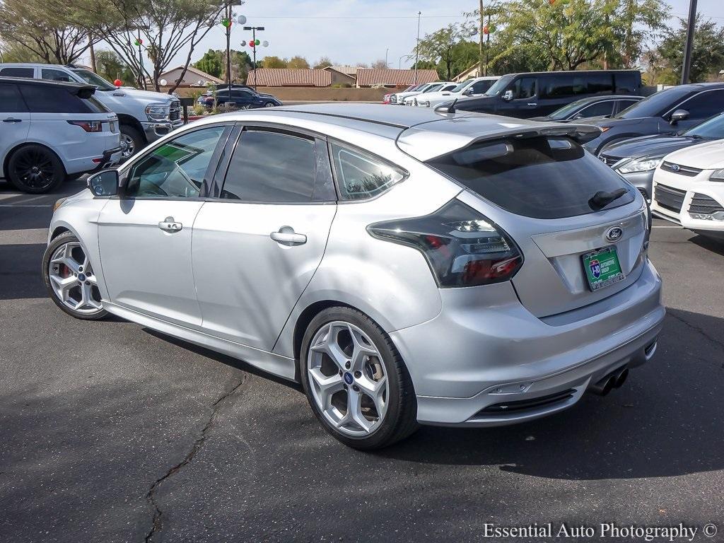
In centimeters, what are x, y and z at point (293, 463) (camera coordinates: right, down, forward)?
(-33, 92, 340)

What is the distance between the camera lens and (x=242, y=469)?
132 inches

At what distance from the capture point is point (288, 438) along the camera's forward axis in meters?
3.64

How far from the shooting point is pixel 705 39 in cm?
4000

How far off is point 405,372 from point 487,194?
88 centimetres

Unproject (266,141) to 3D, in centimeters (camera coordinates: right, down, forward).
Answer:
(-54, -73, 400)

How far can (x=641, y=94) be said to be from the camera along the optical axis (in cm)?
2150

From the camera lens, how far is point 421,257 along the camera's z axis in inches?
121

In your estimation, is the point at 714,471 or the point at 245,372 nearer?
the point at 714,471

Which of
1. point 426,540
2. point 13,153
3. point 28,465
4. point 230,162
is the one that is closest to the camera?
point 426,540

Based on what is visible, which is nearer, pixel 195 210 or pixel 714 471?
pixel 714 471

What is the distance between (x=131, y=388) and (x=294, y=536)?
1.82m

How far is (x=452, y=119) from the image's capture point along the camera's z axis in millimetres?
3930

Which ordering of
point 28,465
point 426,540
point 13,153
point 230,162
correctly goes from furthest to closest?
point 13,153
point 230,162
point 28,465
point 426,540

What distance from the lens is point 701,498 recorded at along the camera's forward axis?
306 cm

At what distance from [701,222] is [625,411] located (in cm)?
383

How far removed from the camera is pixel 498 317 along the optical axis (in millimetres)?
3031

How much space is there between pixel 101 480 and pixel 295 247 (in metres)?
1.42

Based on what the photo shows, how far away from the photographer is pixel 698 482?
3.18m

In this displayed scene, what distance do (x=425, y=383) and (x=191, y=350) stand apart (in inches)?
89.0

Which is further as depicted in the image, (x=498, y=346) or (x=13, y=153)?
(x=13, y=153)

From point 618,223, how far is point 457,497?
1.54 m

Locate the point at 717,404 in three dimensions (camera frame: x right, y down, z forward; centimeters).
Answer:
(198, 74, 395)
